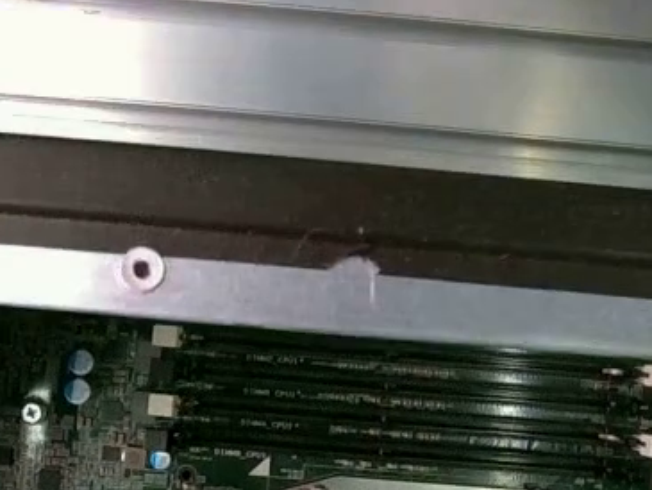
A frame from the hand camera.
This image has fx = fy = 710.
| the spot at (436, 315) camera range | 7.9 cm. |
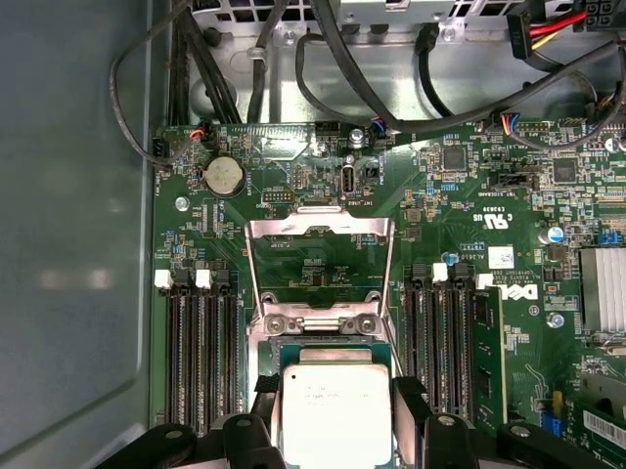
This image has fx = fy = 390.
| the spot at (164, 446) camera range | 9.6 cm. |
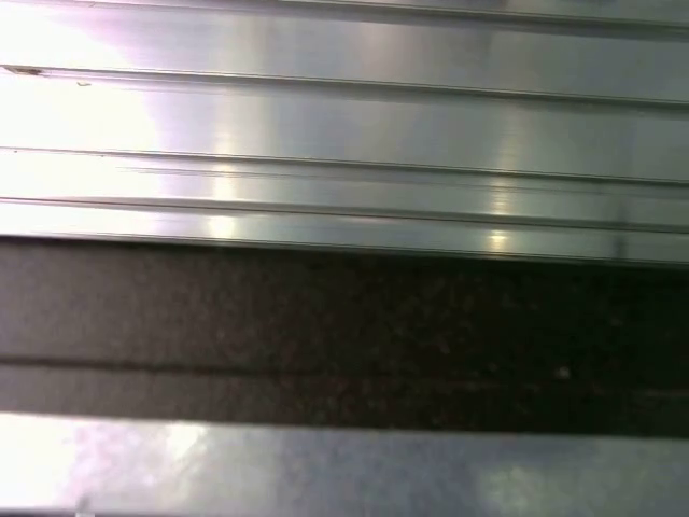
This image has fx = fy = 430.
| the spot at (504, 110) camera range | 20.6 cm. |
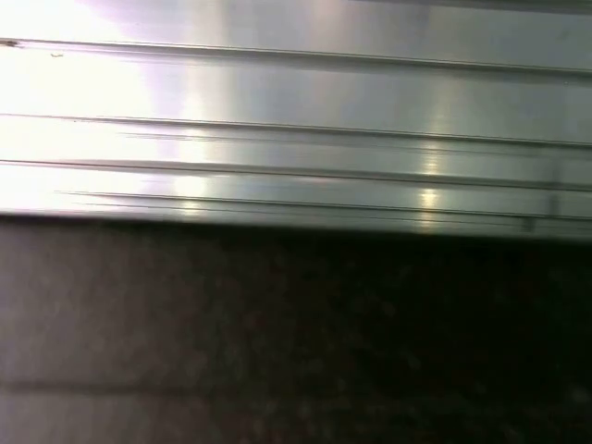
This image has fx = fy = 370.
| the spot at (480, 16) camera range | 19.3 cm. |
